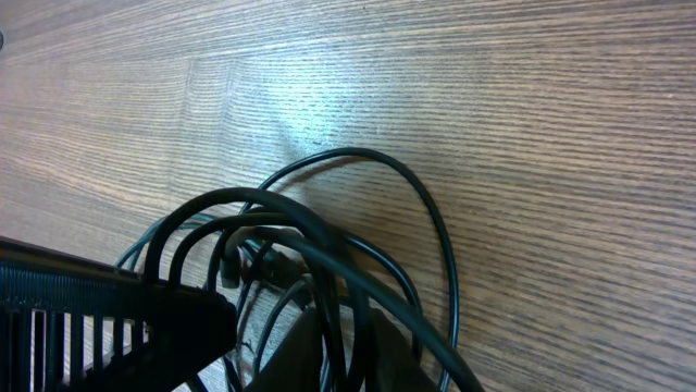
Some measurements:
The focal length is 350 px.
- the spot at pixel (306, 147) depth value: 167 millimetres
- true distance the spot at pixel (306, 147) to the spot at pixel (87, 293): 103 millimetres
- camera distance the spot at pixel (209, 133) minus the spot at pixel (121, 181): -39 millimetres
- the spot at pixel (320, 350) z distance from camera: 80 millimetres
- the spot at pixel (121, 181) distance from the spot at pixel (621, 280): 274 millimetres
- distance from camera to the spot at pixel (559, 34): 120 millimetres
